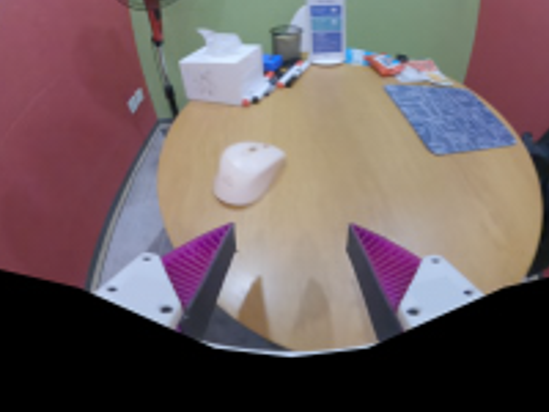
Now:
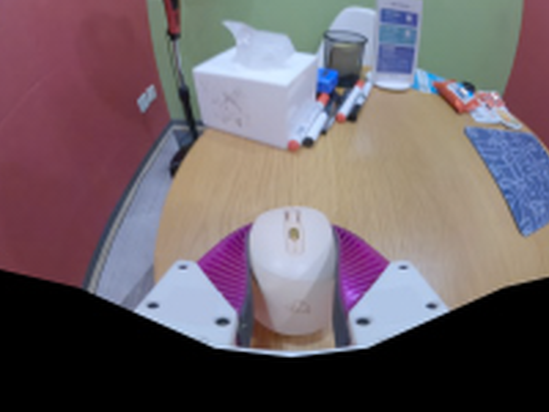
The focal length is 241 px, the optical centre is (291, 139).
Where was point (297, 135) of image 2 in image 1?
[248, 96]
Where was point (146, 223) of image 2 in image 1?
[143, 210]
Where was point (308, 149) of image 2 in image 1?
[256, 105]
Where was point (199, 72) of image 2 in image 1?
[183, 63]
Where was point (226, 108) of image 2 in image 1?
[202, 84]
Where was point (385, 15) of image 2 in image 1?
[314, 10]
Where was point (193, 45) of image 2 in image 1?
[174, 48]
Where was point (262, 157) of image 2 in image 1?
[226, 112]
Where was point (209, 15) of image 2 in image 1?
[187, 22]
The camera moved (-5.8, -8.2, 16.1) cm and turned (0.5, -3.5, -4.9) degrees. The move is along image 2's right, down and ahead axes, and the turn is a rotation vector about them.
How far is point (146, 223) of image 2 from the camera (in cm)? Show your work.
In image 1: (143, 210)
Lens distortion: too large to triangulate
Estimated depth ~ 96.1 cm
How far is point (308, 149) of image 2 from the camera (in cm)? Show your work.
In image 1: (256, 105)
Lens distortion: small
With the camera's turn undone = (256, 105) rotated by (-0.5, 3.5, 4.9) degrees = (274, 105)
Parallax in y = 105 - 149 = -44 px
Pixels from centre = 105 - 139 = -34 px
Depth = (focal length * move down - pixels from centre * move ahead) / parallax = (241 * (-8.2) - (-34) * 16.1) / (-44) = (-1976.2 - (-547.4)) / (-44) = -1428.8 / (-44) = 32.5 cm
